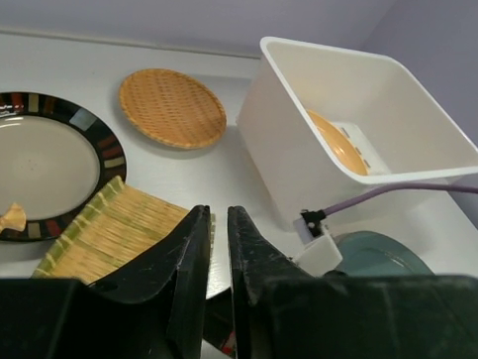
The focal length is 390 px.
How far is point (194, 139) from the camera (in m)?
0.596
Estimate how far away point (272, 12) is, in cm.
80.9
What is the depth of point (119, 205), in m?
0.456
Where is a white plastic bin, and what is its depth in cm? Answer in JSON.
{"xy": [411, 142], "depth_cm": 70.7}
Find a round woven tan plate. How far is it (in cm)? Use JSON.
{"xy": [168, 105], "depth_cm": 62.9}
